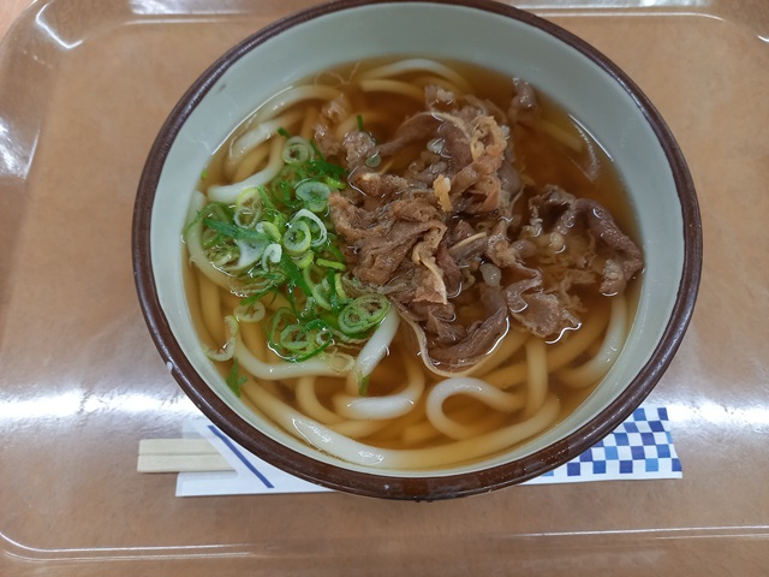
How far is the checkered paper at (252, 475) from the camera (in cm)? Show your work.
Opposite edges: (179, 475), (682, 463)
Real size ~ 18.9 cm
Size in the image = sqrt((682 - 179)**2 + (475 - 463)**2) = 503 px
Focal length ~ 560 px
Distance from the camera = focal length * real size / size in the image = 560 * 18.9 / 503 = 21.0 cm
